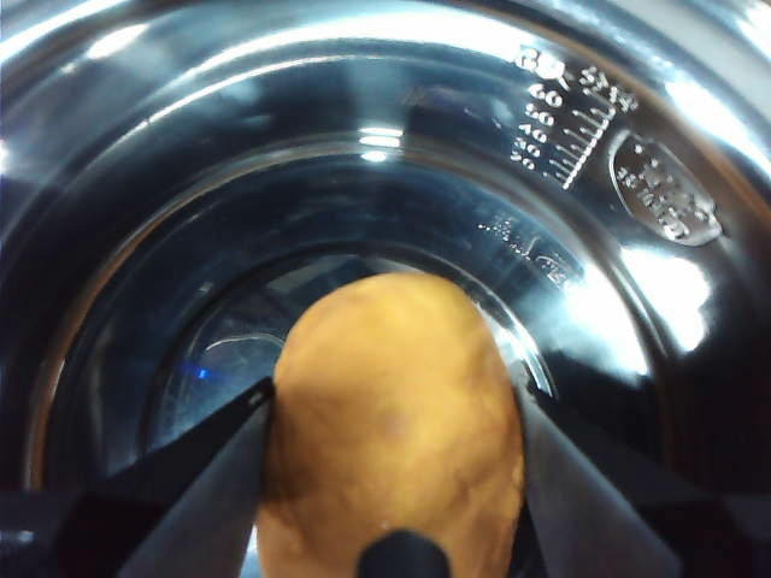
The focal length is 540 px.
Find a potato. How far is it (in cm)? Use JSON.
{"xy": [396, 422], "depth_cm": 10.1}
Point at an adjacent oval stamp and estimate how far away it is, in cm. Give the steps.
Location: (665, 188)
Edge pixels: (617, 146), (704, 243)
Size in the image = sqrt((704 - 617)^2 + (243 - 146)^2) = 130 px
True size ≈ 2.7 cm
Distance from the camera = focal length * true size / size in the image = 540 * 2.7 / 130 = 11.2 cm
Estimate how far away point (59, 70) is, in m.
0.106
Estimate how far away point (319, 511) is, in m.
0.101
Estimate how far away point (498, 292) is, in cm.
16.0
